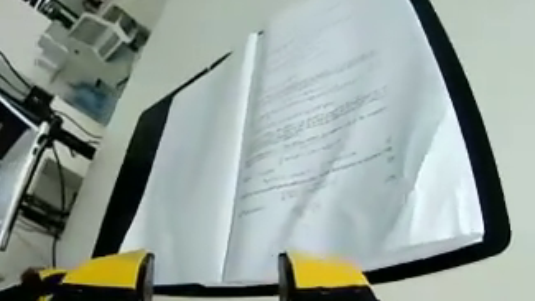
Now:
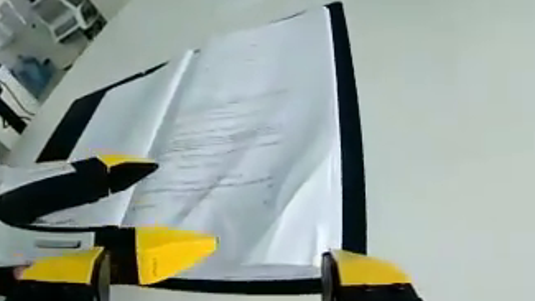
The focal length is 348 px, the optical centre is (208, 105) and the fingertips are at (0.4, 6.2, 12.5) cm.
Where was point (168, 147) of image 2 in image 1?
[262, 141]
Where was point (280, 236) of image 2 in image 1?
[420, 211]
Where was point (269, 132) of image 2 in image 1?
[371, 100]
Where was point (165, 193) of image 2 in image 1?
[272, 191]
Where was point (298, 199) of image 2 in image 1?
[428, 166]
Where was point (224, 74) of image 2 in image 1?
[300, 50]
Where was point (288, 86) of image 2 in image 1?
[375, 47]
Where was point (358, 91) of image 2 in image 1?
[449, 38]
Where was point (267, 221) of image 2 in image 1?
[400, 197]
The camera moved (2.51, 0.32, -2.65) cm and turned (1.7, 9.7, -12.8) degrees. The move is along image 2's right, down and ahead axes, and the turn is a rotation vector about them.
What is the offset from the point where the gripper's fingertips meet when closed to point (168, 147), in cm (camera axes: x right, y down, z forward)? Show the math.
Match in image 1: (262, 141)
Lens distortion: small
Without the rotation = (262, 141) rotated by (-1.7, -9.7, 12.8) degrees = (193, 155)
Shift in x = 193 - 168 = 25 px
Pixels from centre = 193 - 208 = -15 px
Depth = (focal length * move right - pixels from centre * move ahead) / shift = (348 * 2.51 - (-15) * (-2.65)) / 25 = (873.48 - 39.75) / 25 = 833.73 / 25 = 33.3 cm
Right of the camera = (x - centre x) * depth / focal length = (168 - 208) * 33.3 / 348 = -3.8 cm
Down from the camera = (y - centre y) * depth / focal length = (147 - 105) * 33.3 / 348 = 4.0 cm
Offset = (right, down, depth) - fingertips = (-3.8, 4.0, 33.3) - (0.4, 6.2, 12.5) = (-4.2, -2.2, 20.8) cm
Between the fingers? no
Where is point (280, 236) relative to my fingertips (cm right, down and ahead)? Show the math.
Match in image 1: (420, 211)
Lens distortion: too large to triangulate
Estimated depth ~ 18.6 cm
Right of the camera ~ 4.1 cm
Down from the camera ~ 7.5 cm
Offset = (right, down, depth) - fingertips = (4.1, 7.5, 18.6) - (0.4, 6.2, 12.5) = (3.7, 1.3, 6.1) cm
Between the fingers? no
